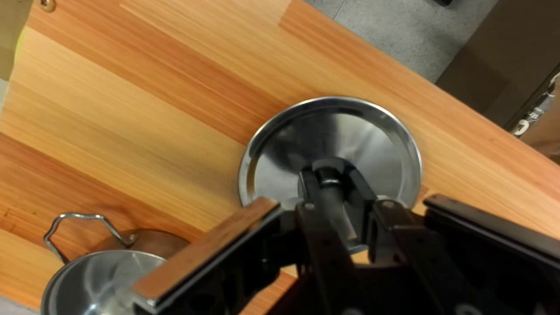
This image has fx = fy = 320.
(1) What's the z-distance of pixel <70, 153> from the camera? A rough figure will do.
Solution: about 17 centimeters
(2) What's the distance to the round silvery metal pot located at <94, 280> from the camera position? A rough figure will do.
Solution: about 17 centimeters
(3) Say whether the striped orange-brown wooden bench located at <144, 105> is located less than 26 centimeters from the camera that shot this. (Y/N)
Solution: Y
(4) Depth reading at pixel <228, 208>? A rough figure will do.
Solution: about 18 centimeters
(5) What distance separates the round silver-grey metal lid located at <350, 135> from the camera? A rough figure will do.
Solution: about 17 centimeters
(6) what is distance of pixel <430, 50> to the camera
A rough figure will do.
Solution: about 71 centimeters
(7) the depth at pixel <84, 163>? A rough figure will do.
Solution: about 17 centimeters
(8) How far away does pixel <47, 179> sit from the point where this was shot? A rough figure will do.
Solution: about 18 centimeters
